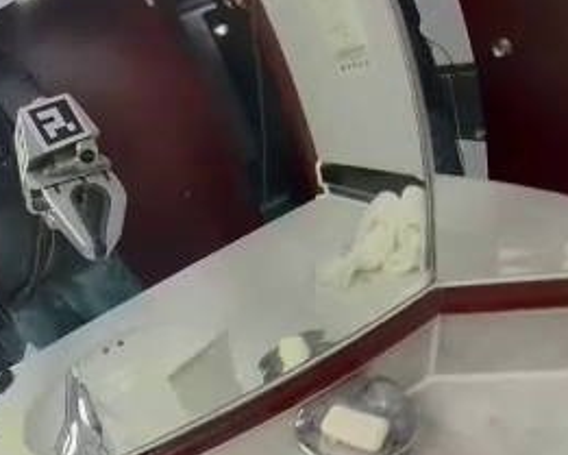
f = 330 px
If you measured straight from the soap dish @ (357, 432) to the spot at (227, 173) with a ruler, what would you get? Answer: 145.9 cm
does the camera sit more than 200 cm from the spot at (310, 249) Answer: no
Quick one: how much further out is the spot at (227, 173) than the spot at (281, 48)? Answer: 73.4 cm
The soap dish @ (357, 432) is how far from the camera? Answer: 26.5 cm
